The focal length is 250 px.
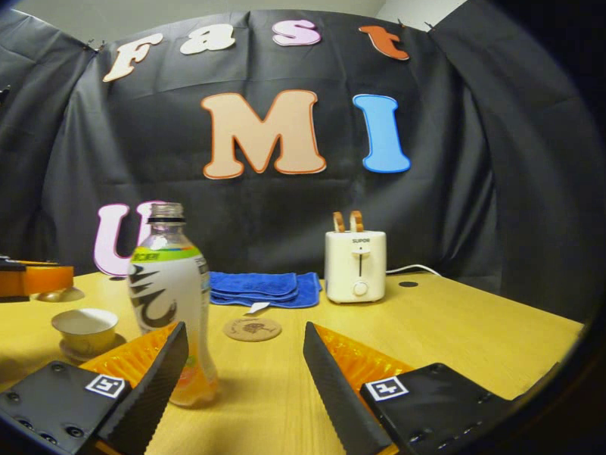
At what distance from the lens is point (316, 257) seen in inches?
29.40

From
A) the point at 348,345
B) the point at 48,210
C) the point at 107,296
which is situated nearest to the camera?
the point at 348,345

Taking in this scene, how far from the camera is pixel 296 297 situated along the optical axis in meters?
0.55

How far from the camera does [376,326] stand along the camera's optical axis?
38.8 cm

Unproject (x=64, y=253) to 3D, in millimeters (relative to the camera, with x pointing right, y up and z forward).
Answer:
(-955, -134, 620)

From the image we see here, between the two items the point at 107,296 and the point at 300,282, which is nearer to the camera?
the point at 107,296

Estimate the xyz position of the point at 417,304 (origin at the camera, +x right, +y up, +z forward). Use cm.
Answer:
(26.2, -19.0, 47.2)

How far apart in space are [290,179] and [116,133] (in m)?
0.71

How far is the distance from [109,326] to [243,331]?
223 mm

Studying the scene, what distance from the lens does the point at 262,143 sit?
27.60 inches

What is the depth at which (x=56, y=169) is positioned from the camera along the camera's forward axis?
23.10 inches

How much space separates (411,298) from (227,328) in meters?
0.41

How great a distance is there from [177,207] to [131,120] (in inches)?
32.91

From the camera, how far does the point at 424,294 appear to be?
53.2cm

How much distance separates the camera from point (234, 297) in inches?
20.49

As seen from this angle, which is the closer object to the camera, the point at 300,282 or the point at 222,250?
the point at 300,282

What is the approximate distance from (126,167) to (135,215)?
0.681 ft

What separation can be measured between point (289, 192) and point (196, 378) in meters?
0.62

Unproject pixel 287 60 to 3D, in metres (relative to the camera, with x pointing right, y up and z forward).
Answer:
(-0.019, 0.693, 0.690)

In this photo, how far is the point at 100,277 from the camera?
580 millimetres

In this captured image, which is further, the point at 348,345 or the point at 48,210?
the point at 48,210

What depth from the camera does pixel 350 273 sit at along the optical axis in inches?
19.59

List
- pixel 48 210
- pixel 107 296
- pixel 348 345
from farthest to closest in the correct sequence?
pixel 48 210 > pixel 107 296 > pixel 348 345
